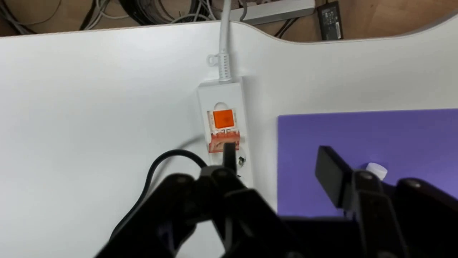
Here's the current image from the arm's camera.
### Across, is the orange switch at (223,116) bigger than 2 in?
no

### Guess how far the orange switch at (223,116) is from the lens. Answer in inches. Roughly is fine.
approx. 11 in

